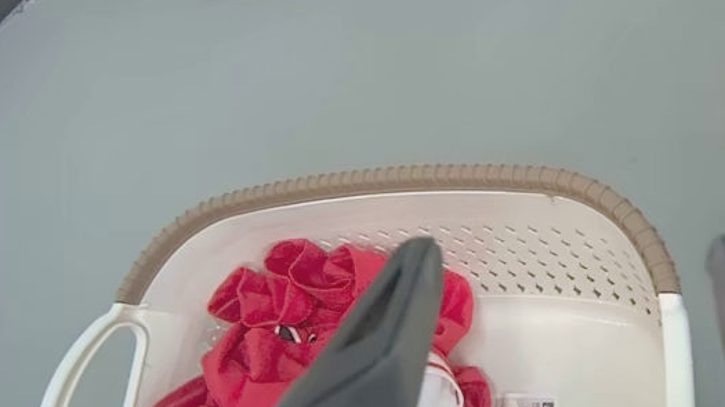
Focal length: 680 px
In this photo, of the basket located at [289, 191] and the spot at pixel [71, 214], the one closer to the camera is the basket located at [289, 191].
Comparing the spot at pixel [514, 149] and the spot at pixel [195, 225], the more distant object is the spot at pixel [514, 149].
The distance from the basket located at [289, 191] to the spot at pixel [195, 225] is 6 centimetres.
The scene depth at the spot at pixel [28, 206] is 72 centimetres.
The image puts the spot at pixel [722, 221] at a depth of 35 centimetres.
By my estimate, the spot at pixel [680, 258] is 35 centimetres from the camera.
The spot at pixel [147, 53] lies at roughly 71 centimetres from the camera.
